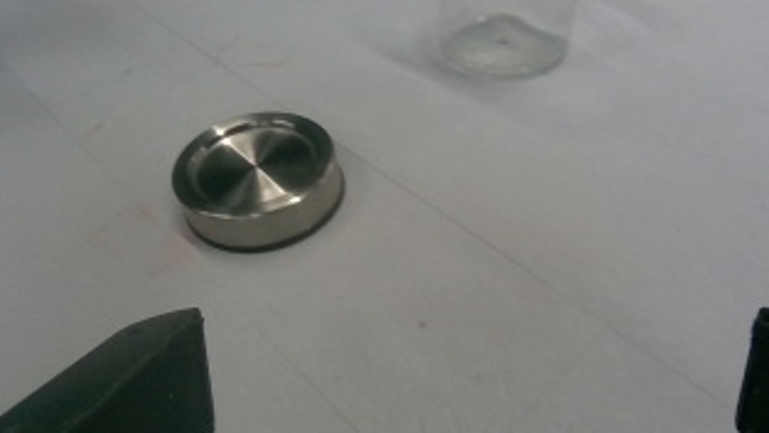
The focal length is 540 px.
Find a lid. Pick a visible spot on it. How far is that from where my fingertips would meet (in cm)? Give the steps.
Where the fingertips would meet: pixel (466, 326), depth ≈ 11.2 cm
Lid: pixel (261, 180), depth ≈ 22.7 cm
Forward = object depth - fingertip depth = 22.7 - 11.2 = 11.5 cm
Right of the fingertips ≈ -7.8 cm
Down from the fingertips ≈ -5.5 cm
Total distance = √(forward² + right² + down²) = √(11.5² + (-7.8)² + (-5.5)²) = 14.9 cm
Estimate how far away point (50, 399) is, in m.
0.063
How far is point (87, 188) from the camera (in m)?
0.256
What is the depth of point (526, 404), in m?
0.181
